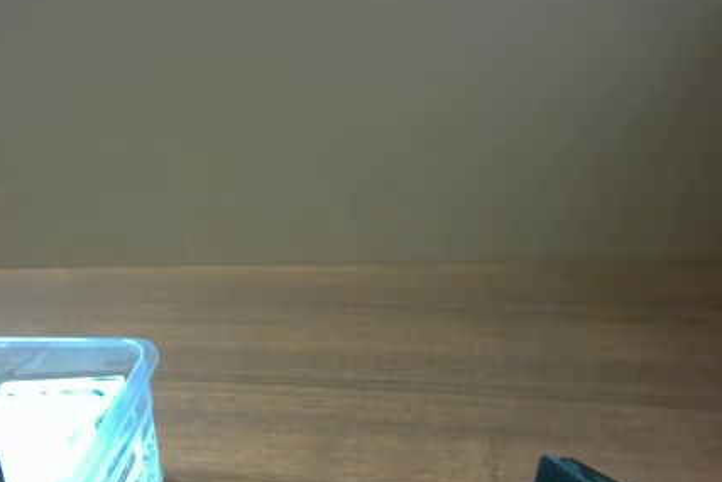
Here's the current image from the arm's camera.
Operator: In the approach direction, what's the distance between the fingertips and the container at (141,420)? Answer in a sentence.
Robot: Moving straight along its axis, the tool tip reaches the level of the container at (141,420) after 0.166 m.
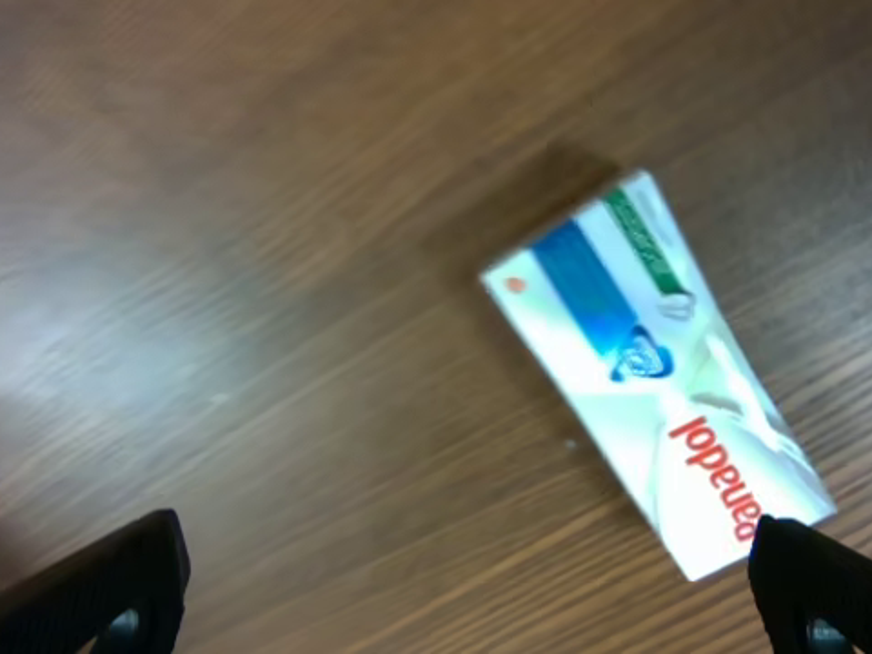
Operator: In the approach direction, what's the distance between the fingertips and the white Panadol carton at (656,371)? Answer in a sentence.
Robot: Moving straight along its axis, the tool tip reaches the level of the white Panadol carton at (656,371) after 0.068 m.
